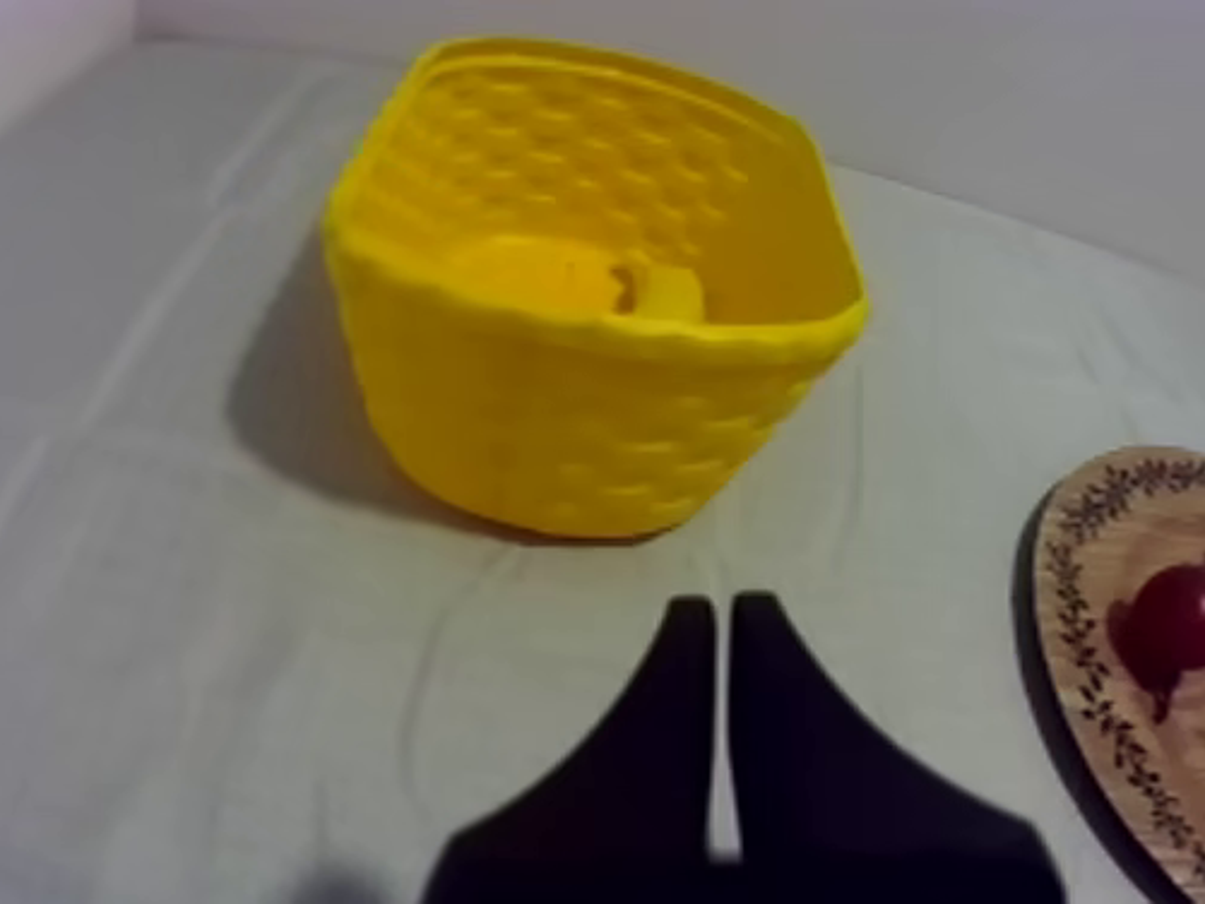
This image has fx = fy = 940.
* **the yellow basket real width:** 7.0in
